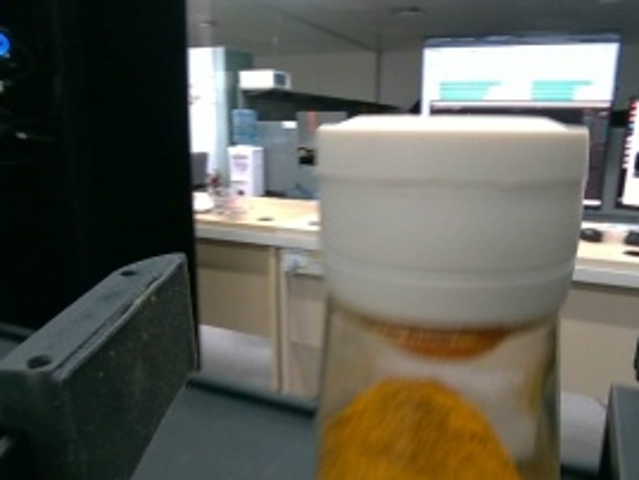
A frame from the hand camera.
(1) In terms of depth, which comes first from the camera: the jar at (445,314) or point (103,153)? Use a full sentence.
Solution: The nearer to the camera, of the jar at (445,314) and point (103,153), is the jar at (445,314).
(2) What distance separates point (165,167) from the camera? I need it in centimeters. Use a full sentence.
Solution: Looking through the camera, point (165,167) is about 132.0 centimeters away.
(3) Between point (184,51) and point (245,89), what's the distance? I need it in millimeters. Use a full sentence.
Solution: The distance of point (184,51) from point (245,89) is about 4367 millimeters.
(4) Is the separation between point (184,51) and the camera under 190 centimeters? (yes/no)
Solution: Yes.
